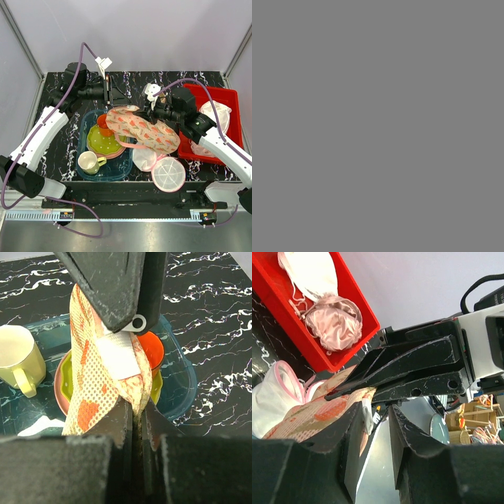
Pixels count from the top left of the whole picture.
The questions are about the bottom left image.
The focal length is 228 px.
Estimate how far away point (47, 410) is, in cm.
42.7
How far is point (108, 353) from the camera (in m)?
0.109
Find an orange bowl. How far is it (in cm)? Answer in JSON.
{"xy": [152, 348], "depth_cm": 40.6}
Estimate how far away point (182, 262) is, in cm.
66.6
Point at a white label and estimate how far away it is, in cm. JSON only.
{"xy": [119, 355], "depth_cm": 10.8}
